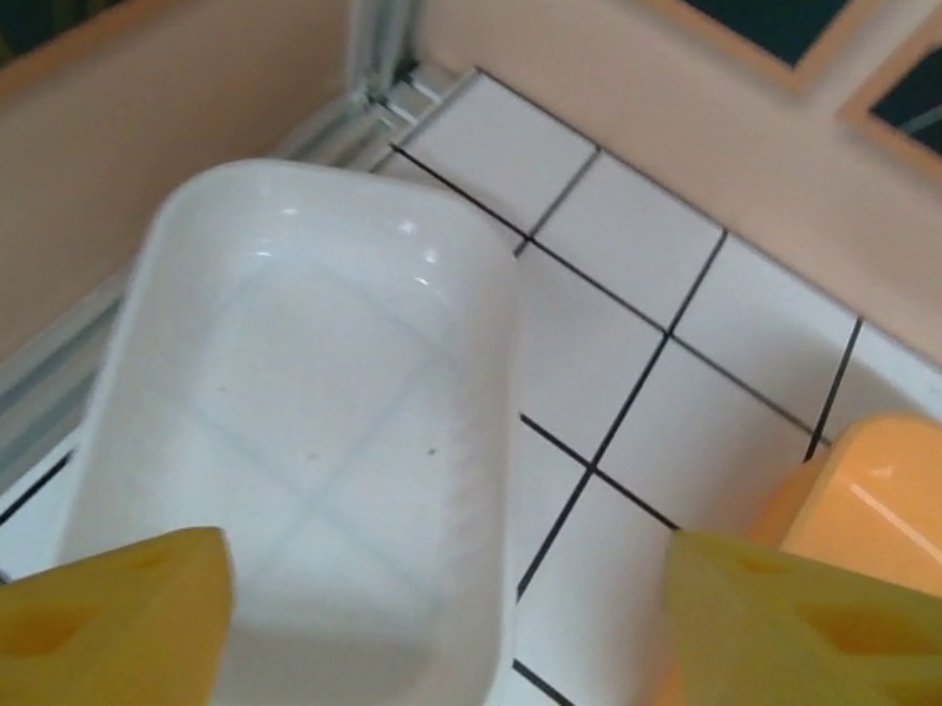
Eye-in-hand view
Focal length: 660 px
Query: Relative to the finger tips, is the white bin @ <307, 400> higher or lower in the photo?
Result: In the photo, the white bin @ <307, 400> appears higher than the finger tips.
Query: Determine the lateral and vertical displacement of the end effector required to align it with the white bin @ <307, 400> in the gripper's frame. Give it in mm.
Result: The sideways and vertical offset from the gripper's axis to the white bin @ <307, 400> is 67 millimetres to the left and 109 millimetres down.
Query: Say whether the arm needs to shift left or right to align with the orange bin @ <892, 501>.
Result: That's right.
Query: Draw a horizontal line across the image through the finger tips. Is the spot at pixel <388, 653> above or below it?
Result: In the image, the spot at pixel <388, 653> is below the finger tips.
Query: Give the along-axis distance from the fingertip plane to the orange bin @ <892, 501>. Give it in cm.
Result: 19.6 centimetres from the fingertips.
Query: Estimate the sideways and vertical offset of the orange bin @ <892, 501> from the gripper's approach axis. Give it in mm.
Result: Move 235 millimetres to the right and 164 millimetres down.
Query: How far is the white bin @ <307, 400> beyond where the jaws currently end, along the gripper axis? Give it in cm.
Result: About 20.6 centimetres.
